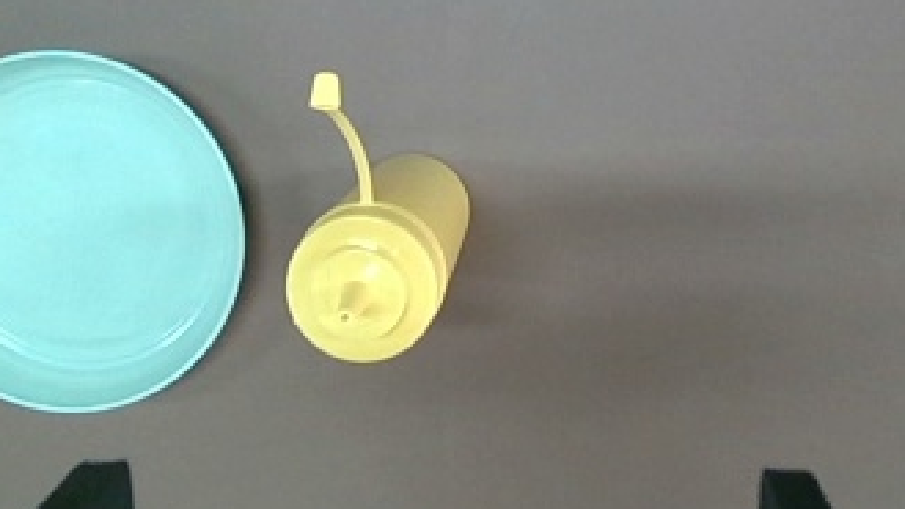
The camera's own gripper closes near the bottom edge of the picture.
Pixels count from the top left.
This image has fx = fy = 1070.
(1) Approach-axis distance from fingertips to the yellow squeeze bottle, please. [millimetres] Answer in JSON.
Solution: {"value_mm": 251}
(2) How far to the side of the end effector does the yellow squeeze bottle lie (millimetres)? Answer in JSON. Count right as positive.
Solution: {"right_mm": -48}
